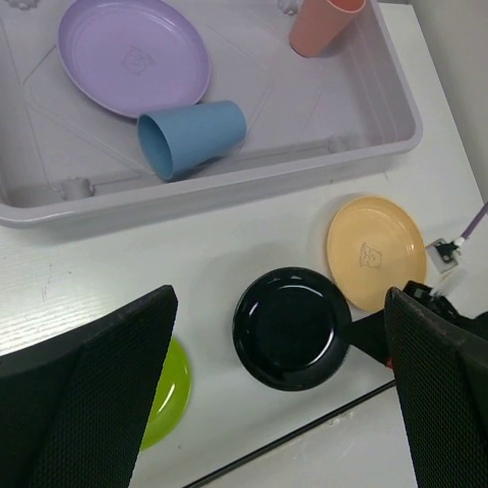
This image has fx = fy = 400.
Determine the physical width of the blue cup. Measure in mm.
72 mm.

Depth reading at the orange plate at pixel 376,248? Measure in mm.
680 mm.

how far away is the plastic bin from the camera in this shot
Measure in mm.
496 mm.

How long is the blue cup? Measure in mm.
144 mm.

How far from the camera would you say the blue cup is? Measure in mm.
491 mm.

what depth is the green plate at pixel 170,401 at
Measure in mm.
492 mm.

